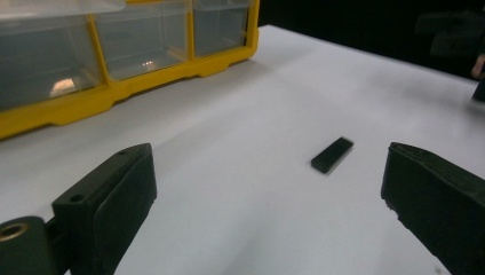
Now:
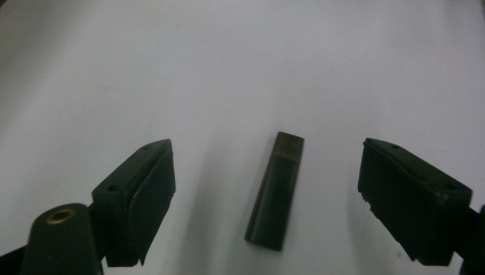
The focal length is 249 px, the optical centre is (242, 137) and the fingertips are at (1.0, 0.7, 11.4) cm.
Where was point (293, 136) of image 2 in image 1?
[346, 141]
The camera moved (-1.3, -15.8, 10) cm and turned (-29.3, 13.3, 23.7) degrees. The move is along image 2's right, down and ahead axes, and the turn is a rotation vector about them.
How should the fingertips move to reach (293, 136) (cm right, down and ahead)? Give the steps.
Same point in image 1: (346, 141)
Lens distortion: small
With the camera's turn undone = (346, 141) rotated by (29.3, -13.3, -23.7) degrees = (259, -27)
Disparity in y = -27 − 136 = -163 px
Pixels from centre = -27 − 137 = -164 px
Depth = (focal length × move down − pixels from centre × move ahead) ÷ disparity = (249 × (-15.8) − (-164) × 10) ÷ (-163) = (-3934.2 − (-1640)) ÷ (-163) = -2294.2 ÷ (-163) = 14.1 cm
Right of the camera = (x − centre x) × depth ÷ focal length = (293 − 242) × 14.1 ÷ 249 = 2.9 cm
Down from the camera = (y − centre y) × depth ÷ focal length = (136 − 137) × 14.1 ÷ 249 = -0.1 cm
From the fingertips = (right, down, depth) − fingertips = (2.9, -0.1, 14.1) − (1.0, 0.7, 11.4) = (1.9, -0.8, 2.7) cm
Between the fingers? no
